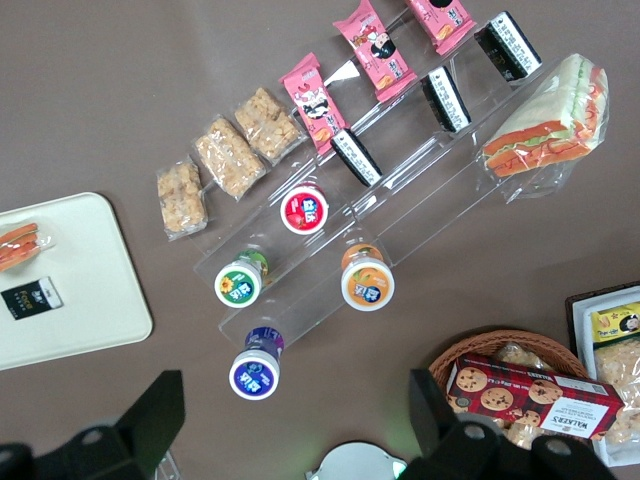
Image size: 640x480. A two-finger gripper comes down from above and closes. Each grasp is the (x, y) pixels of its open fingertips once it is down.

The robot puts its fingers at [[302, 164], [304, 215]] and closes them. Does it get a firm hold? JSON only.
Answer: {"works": false, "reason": "finger_hits_object"}

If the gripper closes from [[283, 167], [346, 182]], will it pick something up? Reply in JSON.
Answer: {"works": false, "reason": "slips"}

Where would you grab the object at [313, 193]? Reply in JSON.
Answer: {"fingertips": [[278, 193], [333, 220]]}

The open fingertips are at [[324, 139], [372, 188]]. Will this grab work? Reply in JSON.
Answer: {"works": true}

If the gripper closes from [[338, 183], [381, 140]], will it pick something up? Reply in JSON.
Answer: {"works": true}

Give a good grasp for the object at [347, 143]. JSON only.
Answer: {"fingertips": [[340, 171], [371, 144]]}

